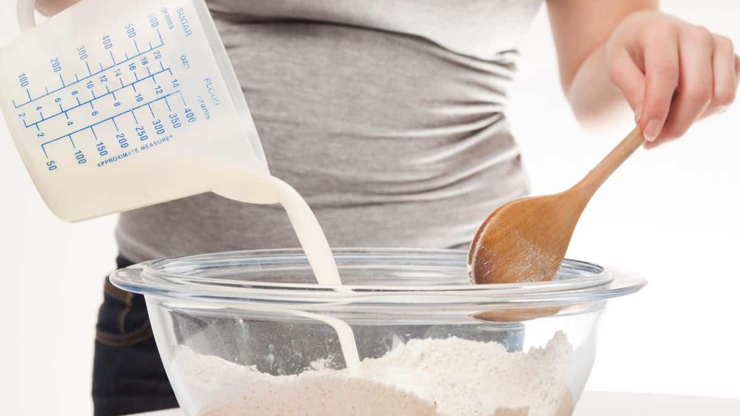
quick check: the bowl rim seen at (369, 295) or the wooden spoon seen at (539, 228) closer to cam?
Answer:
the bowl rim
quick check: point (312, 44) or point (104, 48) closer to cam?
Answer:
point (104, 48)
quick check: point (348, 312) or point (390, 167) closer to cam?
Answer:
point (348, 312)
